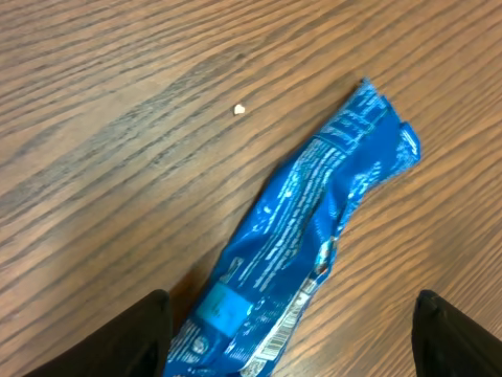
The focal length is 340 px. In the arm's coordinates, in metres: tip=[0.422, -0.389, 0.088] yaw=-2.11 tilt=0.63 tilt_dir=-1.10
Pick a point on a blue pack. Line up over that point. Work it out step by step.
Blue pack: pixel (271, 271)
Going straight down, the gripper lands at: (227, 265)
Error right in the picture ≈ 0.020 m
Error up in the picture ≈ -0.002 m
Picture right, in the arm's axes = (cos(yaw), sin(yaw)) = (cos(-2.11), sin(-2.11)) = (-0.513, -0.858)
Picture up, in the arm's axes = (-sin(yaw), cos(yaw)) = (0.858, -0.513)
Move = error right × picture right + error up × picture up = 0.020 × (-0.513, -0.858) + (-0.002) × (0.858, -0.513) = (-0.012, -0.016) m
Goal = tip + move = (0.422, -0.389) + (-0.012, -0.016) = (0.410, -0.405) m
Distance to move = √((-0.012)² + (-0.016)²) = 0.02000 m
Lined up before the move (within 0.02 m)? 0.02000 ≥ 0.02, so no
